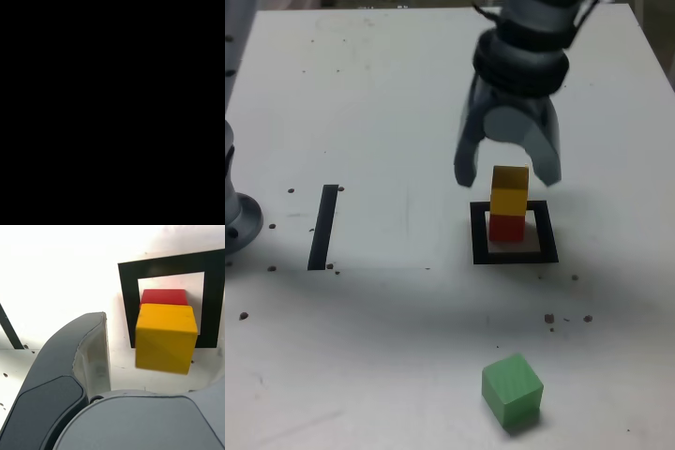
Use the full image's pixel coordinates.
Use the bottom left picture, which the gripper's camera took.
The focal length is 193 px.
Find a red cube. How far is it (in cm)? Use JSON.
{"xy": [163, 297], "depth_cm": 18.0}
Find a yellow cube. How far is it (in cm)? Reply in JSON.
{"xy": [164, 337], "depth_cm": 13.7}
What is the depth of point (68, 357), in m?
0.08
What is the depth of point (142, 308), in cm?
16.1
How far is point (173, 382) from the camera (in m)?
0.26
